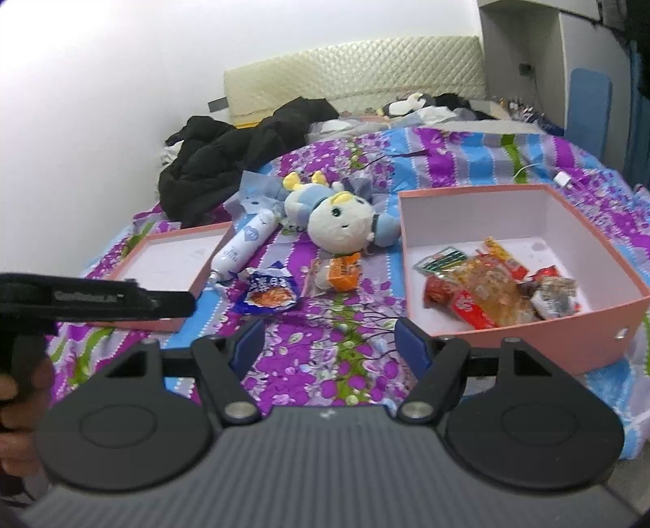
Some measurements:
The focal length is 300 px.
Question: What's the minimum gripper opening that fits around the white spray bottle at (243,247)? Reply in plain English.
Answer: I'd estimate 0.059 m.

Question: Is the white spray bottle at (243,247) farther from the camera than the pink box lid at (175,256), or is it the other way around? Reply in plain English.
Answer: The pink box lid, by depth.

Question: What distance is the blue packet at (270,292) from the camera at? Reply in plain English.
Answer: Approximately 0.508 m.

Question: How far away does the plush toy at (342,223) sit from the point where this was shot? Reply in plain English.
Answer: 0.543 m or so.

